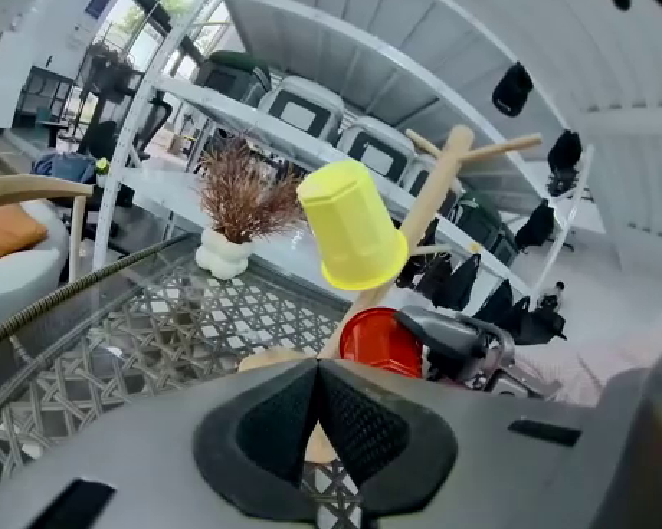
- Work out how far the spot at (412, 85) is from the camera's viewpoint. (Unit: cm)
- Approximately 65.9 cm.
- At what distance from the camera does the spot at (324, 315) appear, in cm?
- Approximately 50.2 cm.
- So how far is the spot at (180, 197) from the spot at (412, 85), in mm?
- Approximately 959 mm.
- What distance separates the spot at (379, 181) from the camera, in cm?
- Approximately 66.8 cm.
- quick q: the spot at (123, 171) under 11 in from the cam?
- No.
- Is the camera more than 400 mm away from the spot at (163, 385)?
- No.
